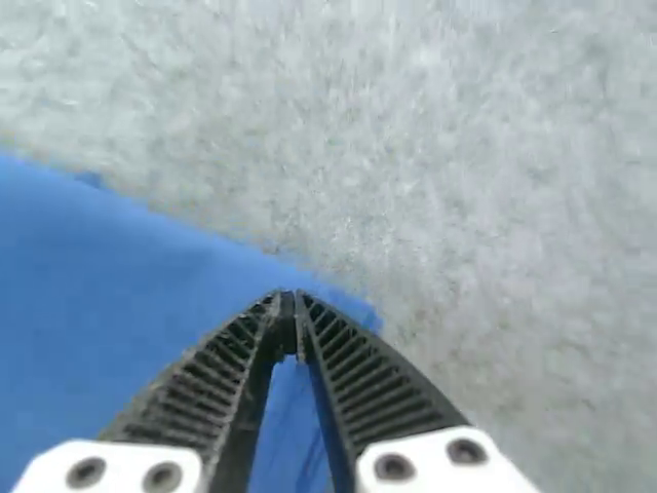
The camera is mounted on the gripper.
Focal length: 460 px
| depth reading for point (x=478, y=201) | 18.9 centimetres |
| point (x=596, y=181) distance from viewpoint | 19.2 centimetres |
| deeper of point (x=369, y=150) and point (x=387, y=418) | point (x=369, y=150) |
| point (x=214, y=115) distance from viewpoint | 19.0 centimetres |
| Distance (point (x=334, y=114), point (x=369, y=150)) | 2.1 centimetres |
| measured distance point (x=596, y=181) to point (x=214, y=115) | 15.9 centimetres |
| point (x=334, y=114) depth estimate | 19.2 centimetres |
| point (x=387, y=418) to point (x=113, y=444) straight line | 4.8 centimetres |
